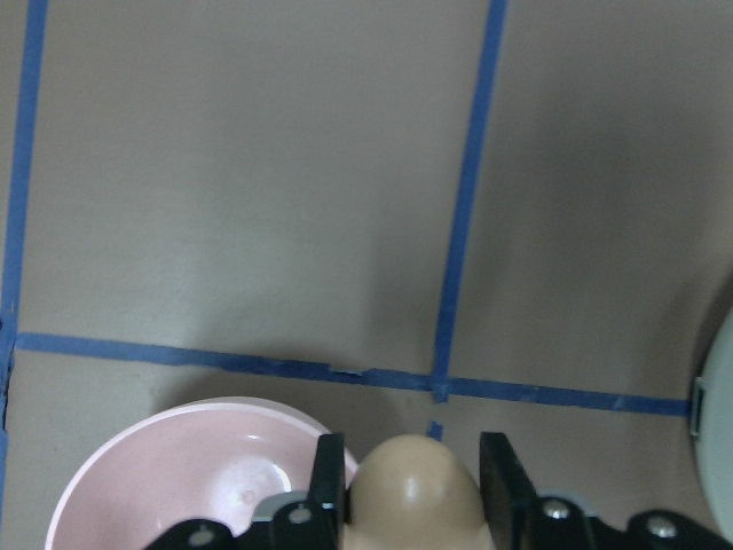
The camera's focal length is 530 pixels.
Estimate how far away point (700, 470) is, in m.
0.29
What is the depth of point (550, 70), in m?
0.29
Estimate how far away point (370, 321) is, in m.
0.30
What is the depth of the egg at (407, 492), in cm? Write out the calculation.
Actual size: about 3.5 cm
Opposite edges: (351, 492), (478, 492)
Size in the image = 478 - 351 = 127 px
Depth = focal length * actual size / size in the image = 530 * 3.5 / 127 = 14.6 cm
